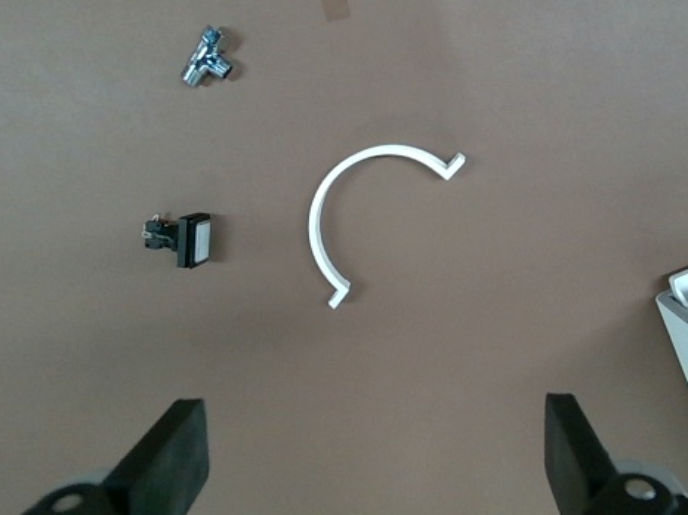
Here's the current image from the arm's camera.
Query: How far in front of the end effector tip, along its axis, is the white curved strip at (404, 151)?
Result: 0.404 m
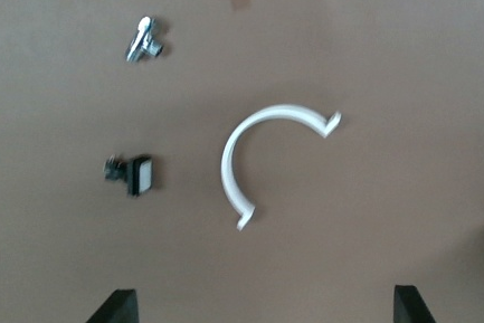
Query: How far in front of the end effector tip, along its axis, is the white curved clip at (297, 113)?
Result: 0.383 m
